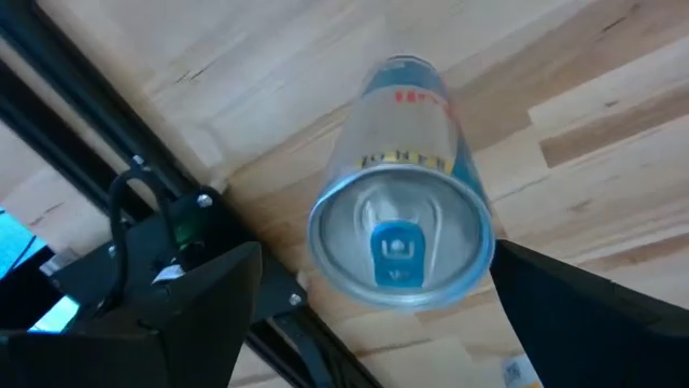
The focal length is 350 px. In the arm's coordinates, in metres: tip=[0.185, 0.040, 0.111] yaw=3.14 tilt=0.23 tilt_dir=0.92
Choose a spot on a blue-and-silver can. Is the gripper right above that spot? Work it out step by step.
Blue-and-silver can: pixel (405, 194)
Going straight down, the gripper lands at: (379, 258)
Gap right in the image ~ 0.006 m
Gap up in the image ~ 0.025 m
Image right, in the arm's axes = (cos(yaw), sin(yaw)) = (cos(3.14), sin(3.14)) = (-1.000, 0.002)
Image up, in the arm's axes = (-sin(yaw), cos(yaw)) = (-0.002, -1.000)
Move = gap right * image right + gap up * image up = 0.006 * (-1.000, 0.002) + 0.025 * (-0.002, -1.000) = (-0.006, -0.025) m
Target = tip + move = (0.185, 0.040) + (-0.006, -0.025) = (0.179, 0.015) m
Length of the move = sqrt((-0.006)**2 + (-0.025)**2) = 0.026 m
Lined up (within 0.02 m)? 0.026 >= 0.02, so no
